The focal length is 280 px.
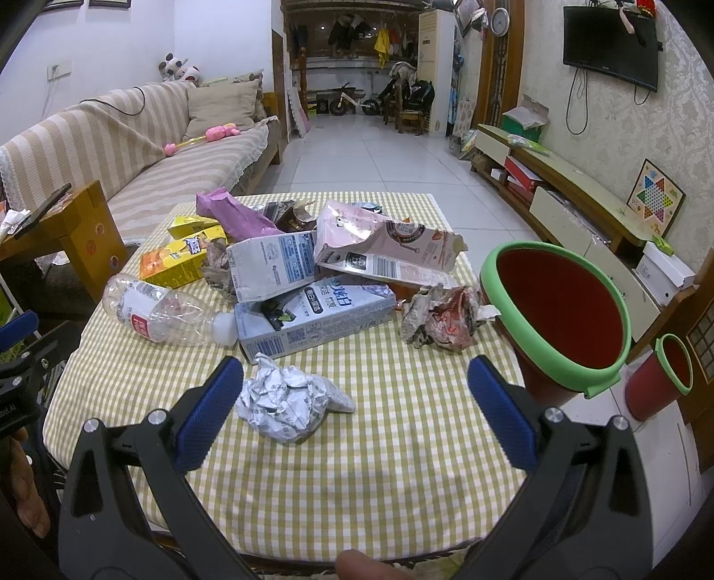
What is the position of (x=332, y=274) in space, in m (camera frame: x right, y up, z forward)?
(-0.023, 0.006, 0.284)

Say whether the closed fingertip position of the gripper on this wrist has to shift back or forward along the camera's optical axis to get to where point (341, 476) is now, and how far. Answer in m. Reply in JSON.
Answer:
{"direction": "forward", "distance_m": 0.036}

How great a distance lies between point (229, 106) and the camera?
1316 millimetres

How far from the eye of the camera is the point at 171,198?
65.9 centimetres

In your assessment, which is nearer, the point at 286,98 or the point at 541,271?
the point at 541,271

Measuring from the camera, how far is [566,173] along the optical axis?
100.6 centimetres

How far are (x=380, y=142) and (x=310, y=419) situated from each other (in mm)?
2766

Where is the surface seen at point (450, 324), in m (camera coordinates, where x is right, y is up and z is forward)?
(0.088, -0.041, 0.241)

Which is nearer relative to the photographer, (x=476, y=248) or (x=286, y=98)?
(x=476, y=248)

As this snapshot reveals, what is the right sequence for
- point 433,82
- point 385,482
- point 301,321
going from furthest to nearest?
point 433,82 > point 301,321 > point 385,482

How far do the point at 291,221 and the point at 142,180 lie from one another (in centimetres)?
102.8

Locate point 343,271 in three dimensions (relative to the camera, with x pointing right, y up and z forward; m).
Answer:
(-0.010, 0.009, 0.252)

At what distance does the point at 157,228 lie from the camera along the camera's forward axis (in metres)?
0.424

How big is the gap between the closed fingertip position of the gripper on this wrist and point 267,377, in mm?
88

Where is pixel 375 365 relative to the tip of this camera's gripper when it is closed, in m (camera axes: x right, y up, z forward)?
(0.017, -0.041, 0.113)

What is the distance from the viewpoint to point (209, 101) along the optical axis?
127.8 cm

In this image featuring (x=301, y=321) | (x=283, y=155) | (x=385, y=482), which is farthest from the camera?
(x=283, y=155)

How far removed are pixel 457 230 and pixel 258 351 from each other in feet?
4.027

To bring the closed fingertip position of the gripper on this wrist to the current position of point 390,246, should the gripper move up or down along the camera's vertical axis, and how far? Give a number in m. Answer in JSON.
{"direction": "up", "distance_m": 0.070}

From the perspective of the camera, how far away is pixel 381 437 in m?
0.190

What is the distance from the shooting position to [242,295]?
223 millimetres

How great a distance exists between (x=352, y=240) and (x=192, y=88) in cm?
194.9

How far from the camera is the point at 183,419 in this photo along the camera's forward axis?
63mm

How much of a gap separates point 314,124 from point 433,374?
12.341 feet

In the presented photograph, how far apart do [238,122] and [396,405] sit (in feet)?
5.628

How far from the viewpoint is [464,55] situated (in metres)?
2.115
